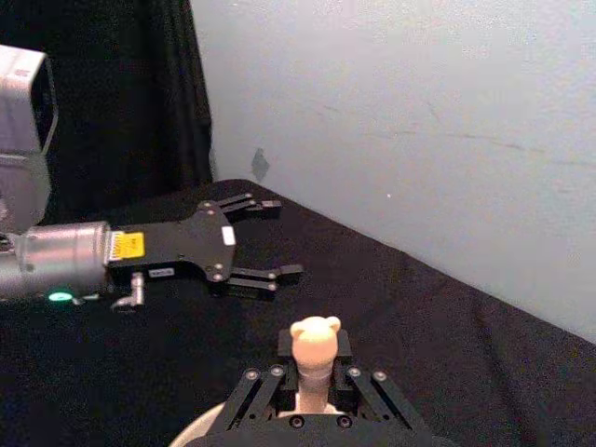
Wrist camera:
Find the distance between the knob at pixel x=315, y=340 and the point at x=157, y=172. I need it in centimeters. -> About 88.0 centimetres.
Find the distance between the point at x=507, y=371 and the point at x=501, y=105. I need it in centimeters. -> About 25.8 centimetres.
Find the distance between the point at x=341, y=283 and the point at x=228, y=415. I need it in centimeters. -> About 36.3 centimetres.
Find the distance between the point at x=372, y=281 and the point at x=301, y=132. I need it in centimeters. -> About 29.7 centimetres.
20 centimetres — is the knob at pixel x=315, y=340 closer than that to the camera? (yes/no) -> Yes.
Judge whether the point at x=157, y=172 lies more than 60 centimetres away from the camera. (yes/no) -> Yes.
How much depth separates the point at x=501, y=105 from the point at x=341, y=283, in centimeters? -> About 9.5 centimetres.
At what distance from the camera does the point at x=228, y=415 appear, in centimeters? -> About 10.9 centimetres.
